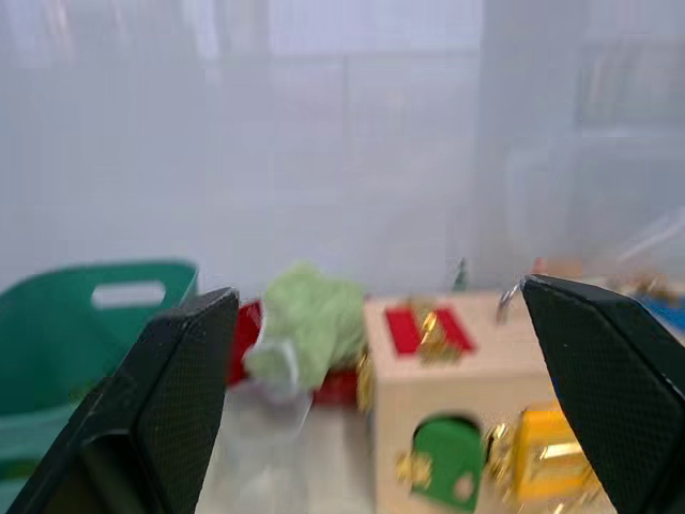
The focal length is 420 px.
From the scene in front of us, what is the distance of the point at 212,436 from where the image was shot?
80 millimetres

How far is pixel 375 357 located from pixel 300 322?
0.213 meters

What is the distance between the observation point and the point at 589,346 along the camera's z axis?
0.076 m

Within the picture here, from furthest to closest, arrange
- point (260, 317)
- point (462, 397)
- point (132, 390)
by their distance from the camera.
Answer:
point (260, 317) > point (462, 397) > point (132, 390)

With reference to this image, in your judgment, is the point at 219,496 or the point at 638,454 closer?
the point at 638,454

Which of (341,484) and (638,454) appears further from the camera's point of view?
(341,484)

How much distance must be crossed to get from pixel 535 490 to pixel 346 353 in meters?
0.197

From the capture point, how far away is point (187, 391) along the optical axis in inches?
2.77

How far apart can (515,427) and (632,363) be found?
0.845 ft

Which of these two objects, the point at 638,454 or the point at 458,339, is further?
the point at 458,339

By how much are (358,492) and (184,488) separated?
1.058 feet

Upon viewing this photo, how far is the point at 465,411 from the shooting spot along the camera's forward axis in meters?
0.289

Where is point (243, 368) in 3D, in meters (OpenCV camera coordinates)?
(-0.111, 0.125, 0.483)

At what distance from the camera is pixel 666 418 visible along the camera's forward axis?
0.061m

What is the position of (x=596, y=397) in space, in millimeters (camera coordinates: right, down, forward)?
(46, 25, 75)

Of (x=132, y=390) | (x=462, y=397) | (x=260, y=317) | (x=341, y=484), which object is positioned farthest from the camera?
(x=260, y=317)

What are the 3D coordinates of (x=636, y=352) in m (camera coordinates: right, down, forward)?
(0.046, 0.015, 0.065)

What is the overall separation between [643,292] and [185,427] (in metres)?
0.428

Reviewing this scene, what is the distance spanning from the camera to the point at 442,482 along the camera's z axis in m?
0.295

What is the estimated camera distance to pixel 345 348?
1.393 ft

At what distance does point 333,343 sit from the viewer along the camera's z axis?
42.2cm

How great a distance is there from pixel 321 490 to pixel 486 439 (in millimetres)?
149

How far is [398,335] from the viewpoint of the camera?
0.324m
